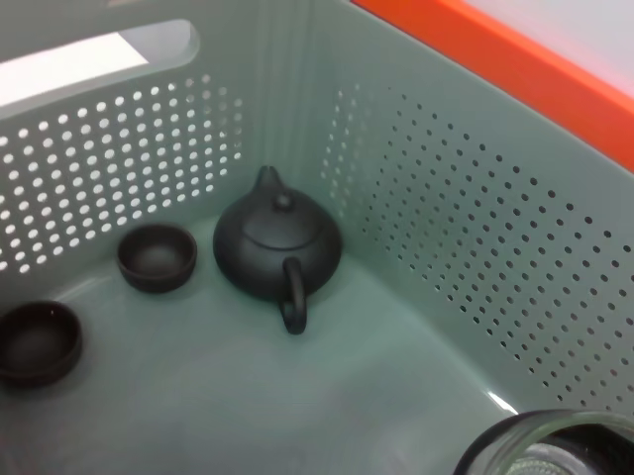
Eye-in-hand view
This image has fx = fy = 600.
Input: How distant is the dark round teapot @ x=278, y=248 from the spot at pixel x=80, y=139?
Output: 12.3 centimeters
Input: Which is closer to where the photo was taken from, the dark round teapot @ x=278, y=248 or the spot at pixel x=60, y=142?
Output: the spot at pixel x=60, y=142
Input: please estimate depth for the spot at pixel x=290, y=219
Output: 36.7 centimeters
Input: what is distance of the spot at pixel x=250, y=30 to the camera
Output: 32.8 centimeters
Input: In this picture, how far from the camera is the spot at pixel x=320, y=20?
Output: 33.1 centimeters
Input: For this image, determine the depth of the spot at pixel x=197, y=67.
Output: 32.2 centimeters
